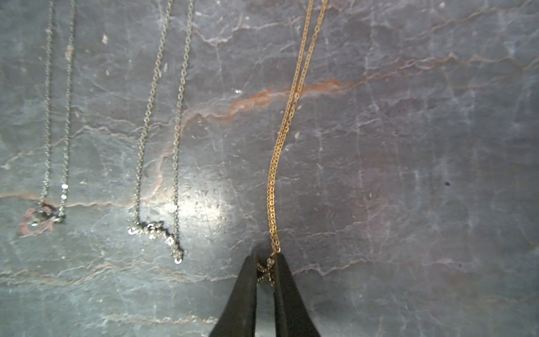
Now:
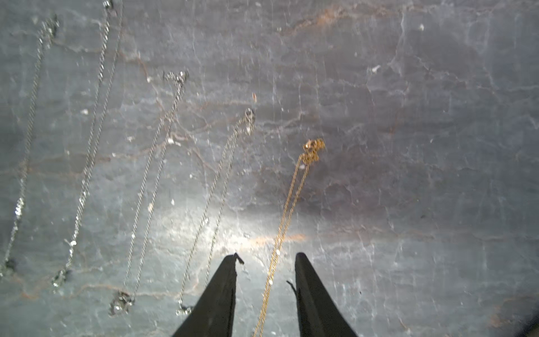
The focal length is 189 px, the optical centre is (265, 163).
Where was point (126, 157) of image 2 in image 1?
out of view
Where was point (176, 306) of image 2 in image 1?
[130, 223]
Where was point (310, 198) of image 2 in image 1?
[351, 8]
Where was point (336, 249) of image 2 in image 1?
[402, 105]
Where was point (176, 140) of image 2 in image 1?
out of view
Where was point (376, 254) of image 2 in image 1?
[479, 108]
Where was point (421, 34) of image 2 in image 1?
out of view
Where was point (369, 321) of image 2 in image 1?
[463, 235]
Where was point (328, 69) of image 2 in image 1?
out of view
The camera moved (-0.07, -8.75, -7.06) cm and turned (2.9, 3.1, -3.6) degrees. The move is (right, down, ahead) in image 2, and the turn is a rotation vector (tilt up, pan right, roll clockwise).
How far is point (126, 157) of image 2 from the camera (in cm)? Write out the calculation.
In image 1: out of view, so can't triangulate
Depth by eye ≈ 15.8 cm
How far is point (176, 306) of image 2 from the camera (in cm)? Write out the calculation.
In image 1: (130, 223)
Lens distortion: small, but non-square pixels can throw off triangulation
Depth by eye ≈ 16.6 cm
